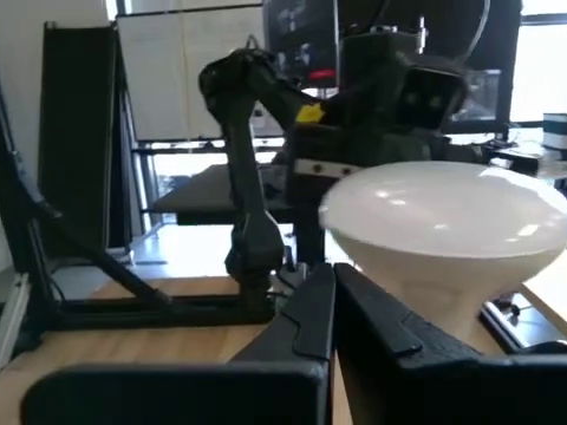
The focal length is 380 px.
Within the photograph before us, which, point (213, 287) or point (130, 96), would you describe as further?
point (130, 96)

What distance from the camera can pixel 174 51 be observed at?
105.51 inches

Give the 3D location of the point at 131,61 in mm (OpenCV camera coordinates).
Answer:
(-1072, -1067, 2746)

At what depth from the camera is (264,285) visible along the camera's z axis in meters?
0.64

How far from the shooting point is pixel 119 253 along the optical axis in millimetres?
2823

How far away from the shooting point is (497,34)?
9.452 feet

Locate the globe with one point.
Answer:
[445,224]

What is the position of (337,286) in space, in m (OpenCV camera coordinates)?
(0.013, 0.017, 0.088)

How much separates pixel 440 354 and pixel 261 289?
59.0 cm

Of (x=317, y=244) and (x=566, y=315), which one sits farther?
(x=317, y=244)

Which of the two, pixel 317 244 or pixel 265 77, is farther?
pixel 317 244

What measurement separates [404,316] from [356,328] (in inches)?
0.42

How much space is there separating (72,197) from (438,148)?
2931 millimetres

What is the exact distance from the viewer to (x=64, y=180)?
2.73m

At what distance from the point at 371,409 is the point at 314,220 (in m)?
0.84

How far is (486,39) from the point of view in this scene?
2.90 metres

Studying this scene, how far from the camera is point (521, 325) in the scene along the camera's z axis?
0.58m

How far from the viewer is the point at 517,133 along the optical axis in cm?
297.7
